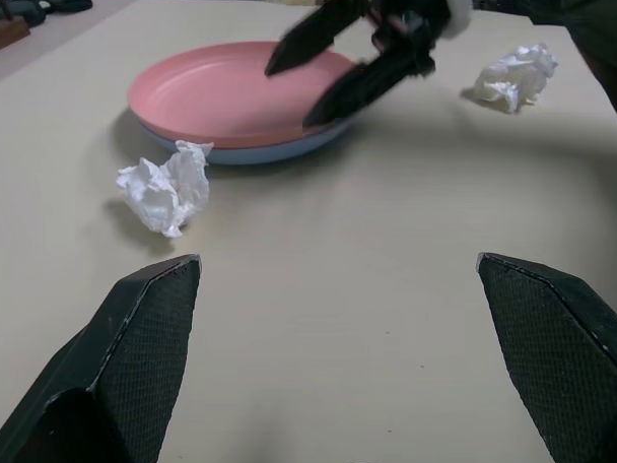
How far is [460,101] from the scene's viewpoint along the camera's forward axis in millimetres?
358

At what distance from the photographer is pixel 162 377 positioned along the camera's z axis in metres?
0.07

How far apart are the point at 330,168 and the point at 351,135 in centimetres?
4.7

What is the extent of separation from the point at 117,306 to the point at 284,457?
0.377 ft

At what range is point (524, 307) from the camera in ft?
0.27

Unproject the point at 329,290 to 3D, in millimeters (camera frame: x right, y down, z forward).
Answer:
(11, 31, 209)

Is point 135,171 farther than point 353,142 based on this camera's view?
No

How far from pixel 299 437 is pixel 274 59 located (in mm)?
230

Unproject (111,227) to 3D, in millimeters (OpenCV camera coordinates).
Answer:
(-126, -2, 251)

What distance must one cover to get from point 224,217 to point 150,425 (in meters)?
0.19

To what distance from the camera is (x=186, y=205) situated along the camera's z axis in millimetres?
247

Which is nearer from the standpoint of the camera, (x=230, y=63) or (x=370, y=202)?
(x=370, y=202)

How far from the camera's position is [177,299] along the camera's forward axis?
8.6cm

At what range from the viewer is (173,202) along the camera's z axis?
24.2 centimetres

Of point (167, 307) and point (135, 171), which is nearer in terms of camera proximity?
point (167, 307)

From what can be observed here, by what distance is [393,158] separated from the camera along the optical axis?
29.4 cm

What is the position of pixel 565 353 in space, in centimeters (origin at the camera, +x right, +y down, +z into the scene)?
(4.4, 2.1, 6.8)

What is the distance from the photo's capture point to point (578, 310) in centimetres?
6.7

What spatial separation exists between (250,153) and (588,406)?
24.3 centimetres

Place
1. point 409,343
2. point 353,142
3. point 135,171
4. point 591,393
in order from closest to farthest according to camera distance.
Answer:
1. point 591,393
2. point 409,343
3. point 135,171
4. point 353,142

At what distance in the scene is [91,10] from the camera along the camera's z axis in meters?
0.63

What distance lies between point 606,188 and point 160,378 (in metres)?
0.30

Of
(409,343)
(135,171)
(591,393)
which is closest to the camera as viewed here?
(591,393)
